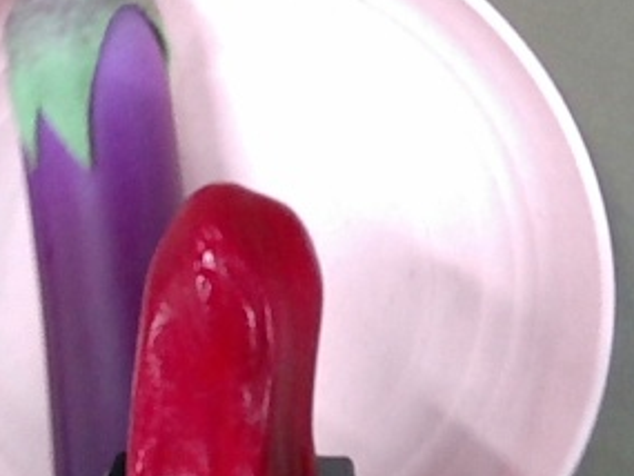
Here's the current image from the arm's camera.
<question>How much is the distance from point (628, 43) to the purple eggplant at (98, 225)?</question>
<answer>5.5 inches</answer>
<question>How far into the scene is the pale pink plate at (457, 225), counting from the camera?</question>
<answer>8.7 inches</answer>
<question>For my depth test, please say which of the purple eggplant at (98, 225) and the red chili pepper at (214, 381) is the farther object.</question>
<answer>the purple eggplant</answer>
<question>Quick one: depth of point (628, 43)?</question>
<answer>8.6 inches</answer>
<question>Any idea how far the red chili pepper at (214, 381) is from the pale pink plate at (457, 225)?</question>
<answer>4.5 inches</answer>
